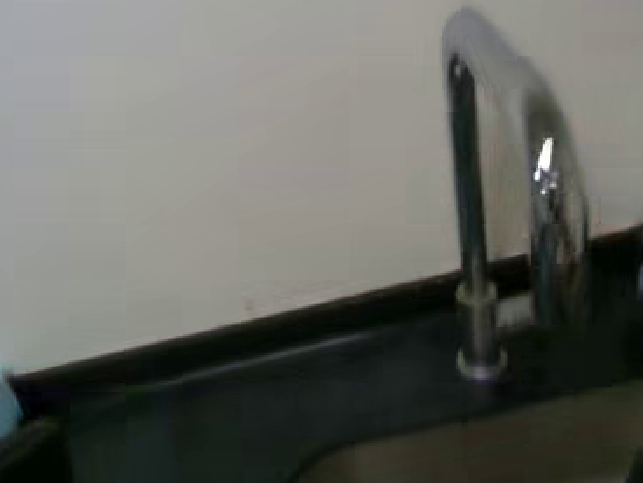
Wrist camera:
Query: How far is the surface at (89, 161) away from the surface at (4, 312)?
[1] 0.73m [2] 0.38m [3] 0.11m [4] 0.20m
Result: [4]
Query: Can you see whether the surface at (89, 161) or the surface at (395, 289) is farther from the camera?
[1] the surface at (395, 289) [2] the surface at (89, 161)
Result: [1]
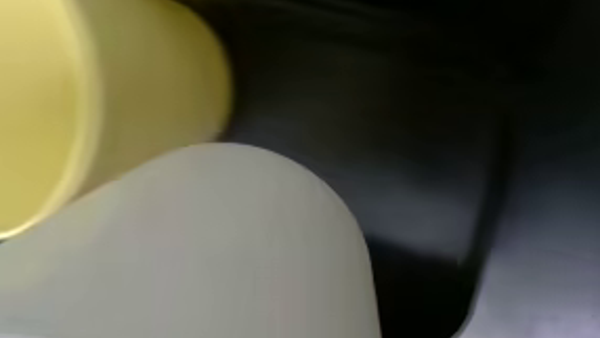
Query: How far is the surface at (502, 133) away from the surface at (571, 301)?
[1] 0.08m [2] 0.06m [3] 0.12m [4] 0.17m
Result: [2]
